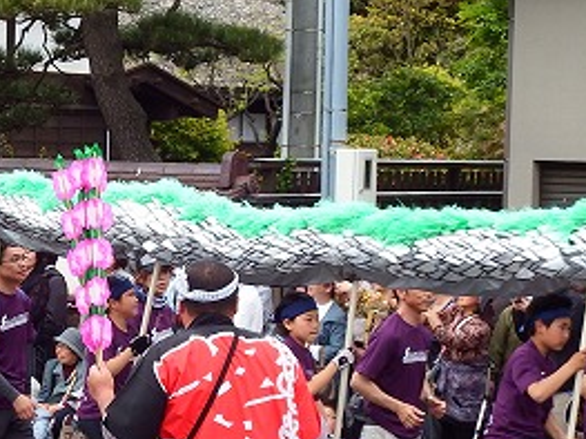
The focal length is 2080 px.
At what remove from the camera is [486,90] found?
33957 mm

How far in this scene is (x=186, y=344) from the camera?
789cm

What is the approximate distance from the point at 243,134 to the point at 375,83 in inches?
118

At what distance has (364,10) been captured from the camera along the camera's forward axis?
4023 cm

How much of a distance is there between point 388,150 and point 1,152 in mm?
5603

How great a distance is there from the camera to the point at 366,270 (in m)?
12.8

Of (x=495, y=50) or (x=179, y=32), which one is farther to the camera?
(x=495, y=50)

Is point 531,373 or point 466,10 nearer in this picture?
point 531,373

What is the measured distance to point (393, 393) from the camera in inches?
480

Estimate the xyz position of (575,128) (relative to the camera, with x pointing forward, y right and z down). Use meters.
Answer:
(21.18, 2.83, -0.91)

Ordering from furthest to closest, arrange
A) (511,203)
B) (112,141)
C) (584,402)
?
1. (112,141)
2. (511,203)
3. (584,402)

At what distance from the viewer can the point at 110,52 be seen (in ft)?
80.3

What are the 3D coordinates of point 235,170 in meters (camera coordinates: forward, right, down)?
(20.49, -0.57, -0.48)

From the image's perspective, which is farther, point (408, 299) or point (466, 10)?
point (466, 10)

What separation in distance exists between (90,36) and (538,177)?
5.95m

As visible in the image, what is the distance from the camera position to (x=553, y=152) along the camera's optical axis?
70.1ft

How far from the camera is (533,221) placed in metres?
12.2

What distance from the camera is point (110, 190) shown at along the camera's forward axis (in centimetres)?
1433

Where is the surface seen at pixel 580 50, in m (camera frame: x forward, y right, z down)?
(21.02, 2.84, -1.67)

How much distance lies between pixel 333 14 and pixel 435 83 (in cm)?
1232

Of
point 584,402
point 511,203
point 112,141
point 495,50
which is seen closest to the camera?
point 584,402

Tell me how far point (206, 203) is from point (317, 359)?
210cm

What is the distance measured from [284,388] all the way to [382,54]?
30141mm
